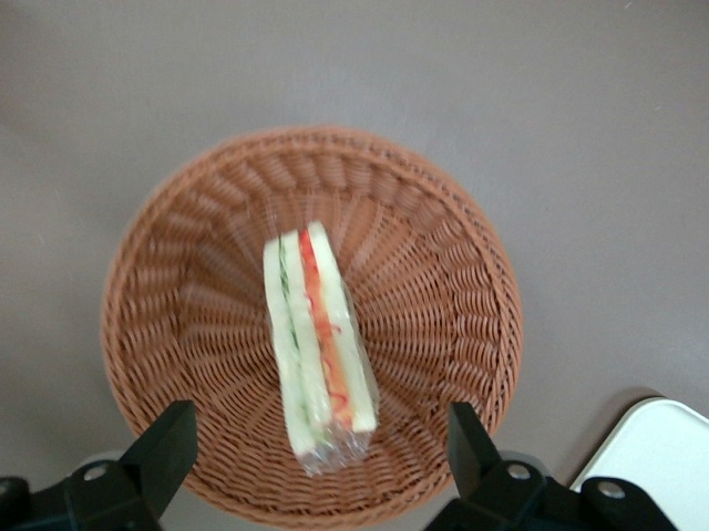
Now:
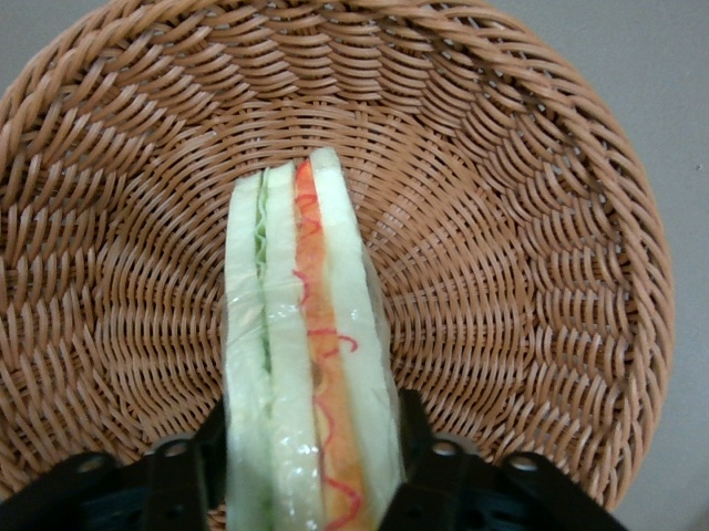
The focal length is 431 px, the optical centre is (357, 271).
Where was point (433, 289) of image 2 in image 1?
[388, 298]
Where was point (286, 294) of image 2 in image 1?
[302, 307]
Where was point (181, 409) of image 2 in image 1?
[237, 387]
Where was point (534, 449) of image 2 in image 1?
[460, 392]
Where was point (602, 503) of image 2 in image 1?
[494, 418]
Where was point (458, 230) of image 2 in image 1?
[400, 261]
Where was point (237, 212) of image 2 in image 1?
[268, 263]
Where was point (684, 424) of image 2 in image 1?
[562, 372]
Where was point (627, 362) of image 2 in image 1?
[498, 331]
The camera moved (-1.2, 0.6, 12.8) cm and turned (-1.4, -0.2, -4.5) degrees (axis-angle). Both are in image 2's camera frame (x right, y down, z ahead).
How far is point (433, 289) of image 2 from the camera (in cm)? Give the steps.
Same point in image 1: (388, 298)
Lens distortion: small
Corrected for the turn = (388, 298) rotated by (1.4, 0.2, 4.5) degrees = (388, 290)
Shift in x = 388 - 433 = -45 px
Pixels from centre = 388 - 357 = 31 px
Depth = (focal length · move right - pixels from centre · move ahead) / shift = (431 · (-1.2) - 31 · 12.8) / (-45) = (-517.2 - 396.8) / (-45) = -914 / (-45) = 20.3 cm
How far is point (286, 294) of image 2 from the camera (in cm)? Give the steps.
Same point in image 1: (302, 307)
Lens distortion: small
Corrected for the turn = (302, 307) rotated by (1.4, 0.2, 4.5) degrees = (301, 292)
Shift in x = 301 - 286 = 15 px
Pixels from centre = 301 - 357 = -56 px
Depth = (focal length · move right - pixels from centre · move ahead) / shift = (431 · (-1.2) - (-56) · 12.8) / 15 = (-517.2 - (-716.8)) / 15 = 199.6 / 15 = 13.3 cm
